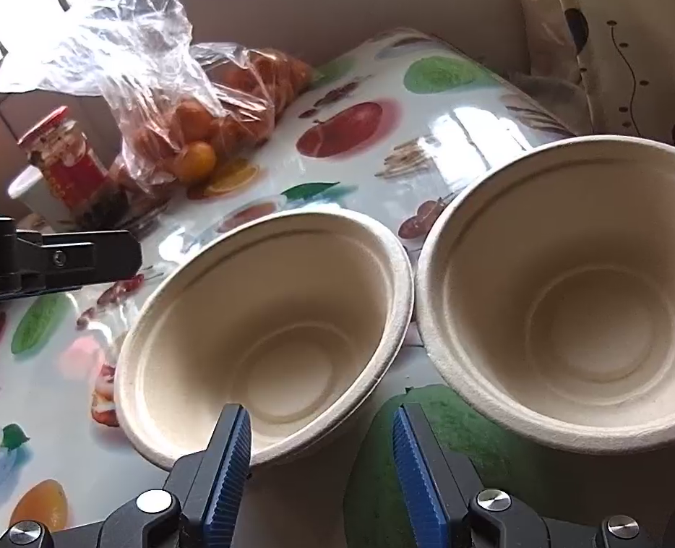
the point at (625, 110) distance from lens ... 33.2 cm
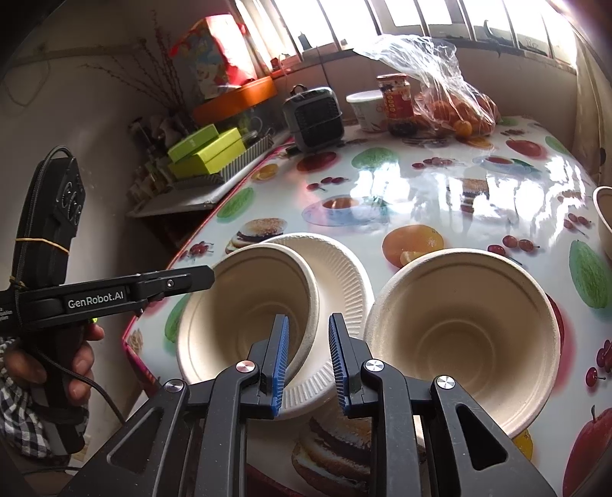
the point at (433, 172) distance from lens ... 29.3 cm
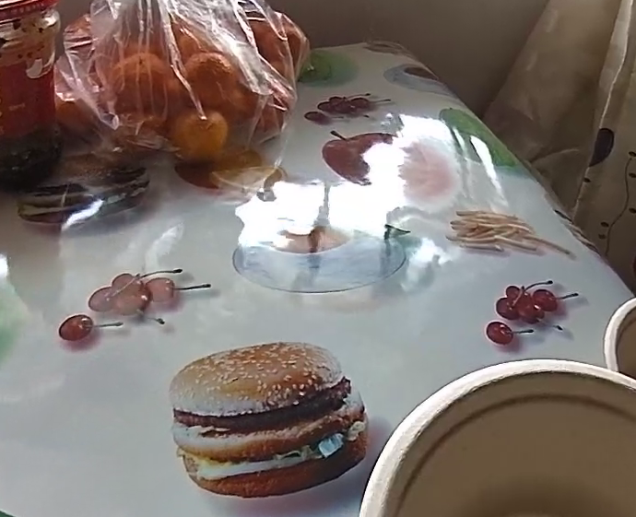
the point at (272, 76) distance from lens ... 42.7 cm
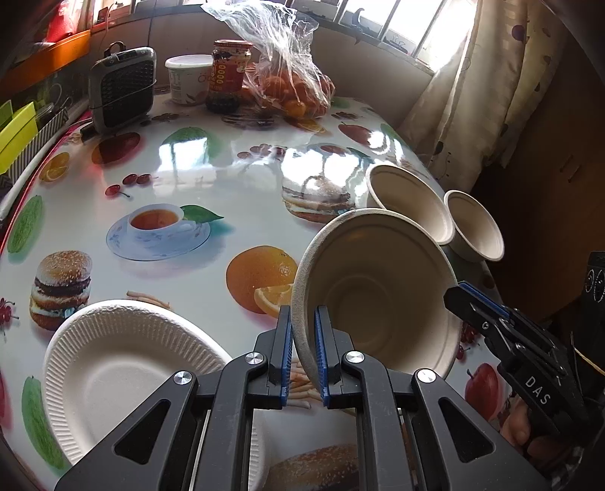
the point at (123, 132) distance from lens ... 25.2 cm
